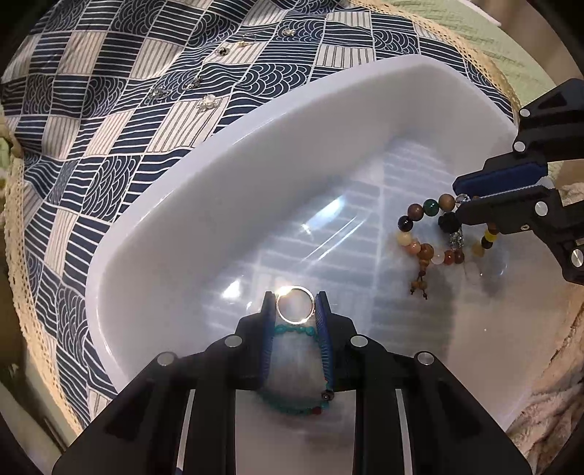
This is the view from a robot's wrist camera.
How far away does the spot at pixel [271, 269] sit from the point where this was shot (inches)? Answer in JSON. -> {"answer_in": 5.4}
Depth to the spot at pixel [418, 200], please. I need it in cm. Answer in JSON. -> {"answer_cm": 14.5}
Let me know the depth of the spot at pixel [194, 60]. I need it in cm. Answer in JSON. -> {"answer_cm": 21.5}
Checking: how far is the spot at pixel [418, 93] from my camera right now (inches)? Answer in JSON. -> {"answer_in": 4.6}
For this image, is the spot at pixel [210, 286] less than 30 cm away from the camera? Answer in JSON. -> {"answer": true}
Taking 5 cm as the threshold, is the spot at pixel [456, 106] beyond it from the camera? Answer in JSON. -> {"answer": true}
